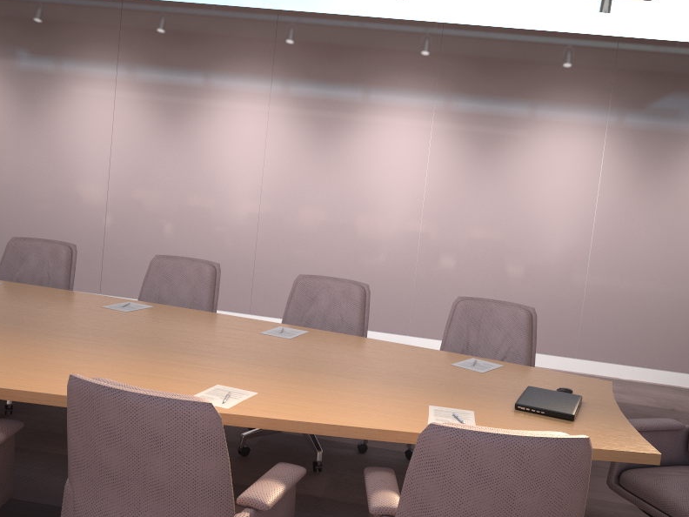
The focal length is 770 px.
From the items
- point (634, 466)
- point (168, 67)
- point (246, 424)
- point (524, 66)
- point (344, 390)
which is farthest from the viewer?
point (168, 67)

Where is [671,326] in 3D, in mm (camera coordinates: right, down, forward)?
(2940, 615, 6868)

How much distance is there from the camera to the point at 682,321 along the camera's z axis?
684 centimetres

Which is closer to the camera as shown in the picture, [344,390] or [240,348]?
[344,390]

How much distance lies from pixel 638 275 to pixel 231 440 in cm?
419

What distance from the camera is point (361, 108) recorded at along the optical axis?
7175mm

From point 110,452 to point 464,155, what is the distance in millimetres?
5411

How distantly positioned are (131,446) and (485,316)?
2.65 meters

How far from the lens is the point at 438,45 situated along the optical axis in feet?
23.0

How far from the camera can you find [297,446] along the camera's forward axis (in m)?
4.47

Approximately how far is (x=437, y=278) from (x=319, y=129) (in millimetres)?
1788

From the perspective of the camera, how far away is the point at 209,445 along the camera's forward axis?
2091mm

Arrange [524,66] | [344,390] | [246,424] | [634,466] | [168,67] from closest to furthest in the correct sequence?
[246,424]
[344,390]
[634,466]
[524,66]
[168,67]

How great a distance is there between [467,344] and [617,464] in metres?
1.17

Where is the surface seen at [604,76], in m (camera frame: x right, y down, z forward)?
(2.31, -1.62, 6.77)

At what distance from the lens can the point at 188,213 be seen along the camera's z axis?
7.56 meters

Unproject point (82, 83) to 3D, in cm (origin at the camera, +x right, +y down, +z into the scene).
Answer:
(-257, -172, 763)

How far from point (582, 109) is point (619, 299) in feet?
5.75

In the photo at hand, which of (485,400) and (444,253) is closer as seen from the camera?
(485,400)

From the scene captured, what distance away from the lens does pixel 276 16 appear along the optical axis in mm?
7236

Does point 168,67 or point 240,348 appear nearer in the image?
point 240,348

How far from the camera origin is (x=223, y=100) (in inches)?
291

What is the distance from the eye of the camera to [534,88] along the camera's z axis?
6888 mm
